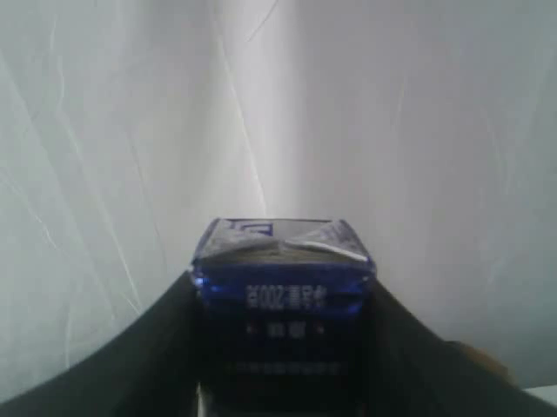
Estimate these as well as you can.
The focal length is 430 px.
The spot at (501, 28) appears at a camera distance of 45 cm.
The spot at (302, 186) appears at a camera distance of 53 cm.
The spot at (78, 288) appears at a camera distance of 63 cm.
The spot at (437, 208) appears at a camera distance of 51 cm.
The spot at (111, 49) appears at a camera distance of 51 cm.
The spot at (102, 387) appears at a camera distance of 7 cm.
